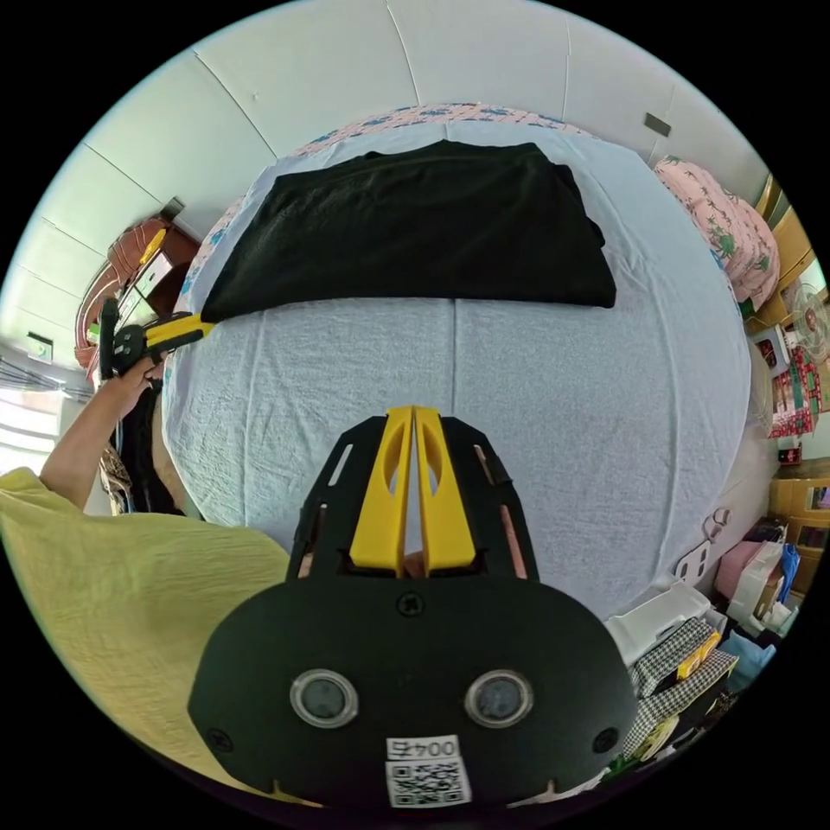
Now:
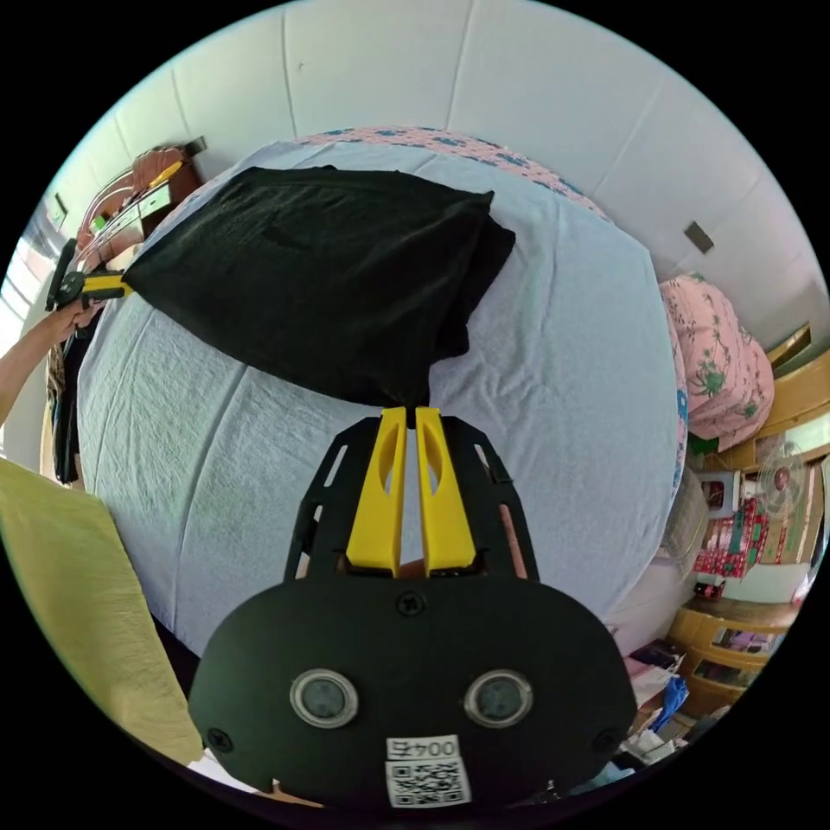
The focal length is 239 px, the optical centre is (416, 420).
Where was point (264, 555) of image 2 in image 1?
[560, 445]
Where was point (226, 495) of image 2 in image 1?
[499, 410]
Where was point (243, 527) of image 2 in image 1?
[531, 430]
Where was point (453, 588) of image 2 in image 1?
on the gripper
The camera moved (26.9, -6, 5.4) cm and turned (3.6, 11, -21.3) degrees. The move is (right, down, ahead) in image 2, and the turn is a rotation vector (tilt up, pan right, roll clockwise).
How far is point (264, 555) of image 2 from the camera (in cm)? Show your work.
Match in image 1: (560, 445)
Lens distortion: too large to triangulate
Depth by eye ≈ 21.8 cm
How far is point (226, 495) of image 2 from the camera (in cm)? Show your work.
Match in image 1: (499, 410)
Lens distortion: too large to triangulate
Depth by eye ≈ 22.7 cm
